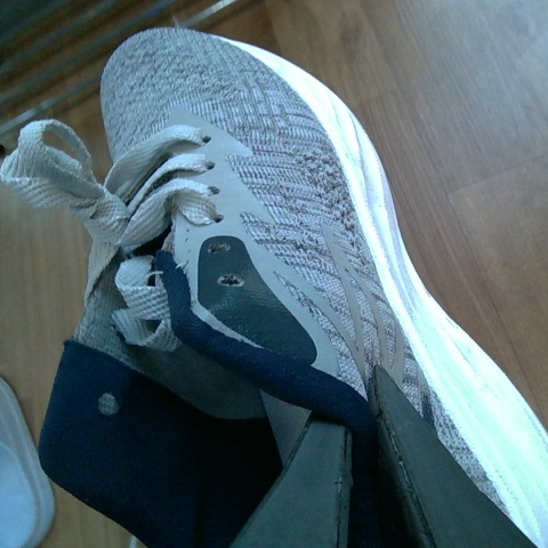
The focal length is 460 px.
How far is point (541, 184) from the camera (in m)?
0.457
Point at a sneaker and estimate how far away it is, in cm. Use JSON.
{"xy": [256, 296], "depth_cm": 9.4}
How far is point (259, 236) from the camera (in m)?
0.111
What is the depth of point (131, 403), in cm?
12.2
